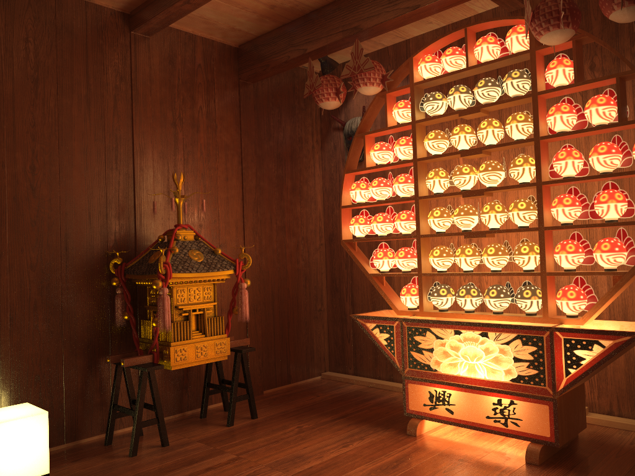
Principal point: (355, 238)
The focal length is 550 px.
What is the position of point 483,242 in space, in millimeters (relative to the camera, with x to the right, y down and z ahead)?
(831, 30, 3572)

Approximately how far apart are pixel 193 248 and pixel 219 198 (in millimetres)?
742

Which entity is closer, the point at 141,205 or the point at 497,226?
the point at 497,226

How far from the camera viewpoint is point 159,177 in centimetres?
348

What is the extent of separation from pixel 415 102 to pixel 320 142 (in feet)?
5.03

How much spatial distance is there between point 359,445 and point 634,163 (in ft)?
6.88

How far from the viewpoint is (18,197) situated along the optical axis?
113 inches

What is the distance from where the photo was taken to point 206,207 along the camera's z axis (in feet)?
12.2

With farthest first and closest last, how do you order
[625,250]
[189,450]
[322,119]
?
[322,119] → [189,450] → [625,250]

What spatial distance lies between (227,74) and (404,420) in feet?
8.63

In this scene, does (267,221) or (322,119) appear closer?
(267,221)

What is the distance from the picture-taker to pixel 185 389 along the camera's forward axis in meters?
3.53

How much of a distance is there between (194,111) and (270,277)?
1300 mm

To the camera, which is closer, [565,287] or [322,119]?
[565,287]

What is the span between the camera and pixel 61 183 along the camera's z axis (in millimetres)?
3036

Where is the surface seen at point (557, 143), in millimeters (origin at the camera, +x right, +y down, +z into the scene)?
(1192, -560, 3247)

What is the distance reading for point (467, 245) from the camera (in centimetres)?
297

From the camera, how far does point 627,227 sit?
2988 mm

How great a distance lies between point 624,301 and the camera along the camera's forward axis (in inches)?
118

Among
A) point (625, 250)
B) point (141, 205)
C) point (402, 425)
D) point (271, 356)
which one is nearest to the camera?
point (625, 250)

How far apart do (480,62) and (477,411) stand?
1.86 metres

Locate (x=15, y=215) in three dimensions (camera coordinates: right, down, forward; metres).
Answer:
(-1.78, -0.11, 2.86)

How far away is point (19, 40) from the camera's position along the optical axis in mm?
2915
